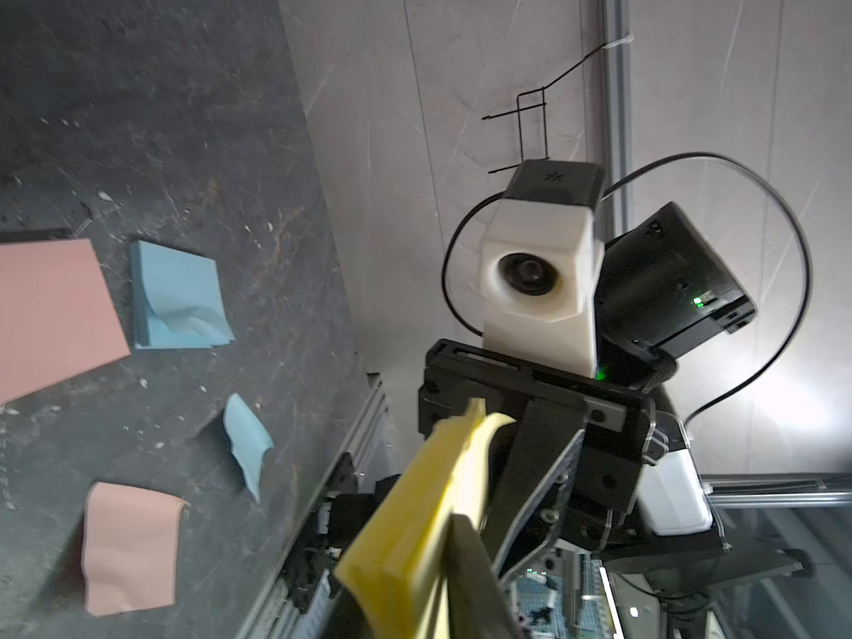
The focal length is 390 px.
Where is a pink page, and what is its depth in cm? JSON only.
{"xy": [130, 539], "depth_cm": 26.1}
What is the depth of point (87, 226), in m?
0.263
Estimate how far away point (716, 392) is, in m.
0.685
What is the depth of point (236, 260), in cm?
41.0
